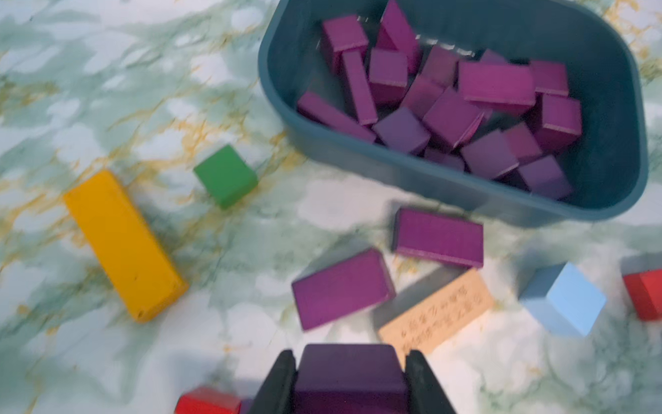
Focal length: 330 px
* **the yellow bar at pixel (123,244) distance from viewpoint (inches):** 8.2
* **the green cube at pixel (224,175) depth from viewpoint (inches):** 8.9
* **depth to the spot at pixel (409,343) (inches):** 8.1
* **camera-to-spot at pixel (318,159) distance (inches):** 9.3
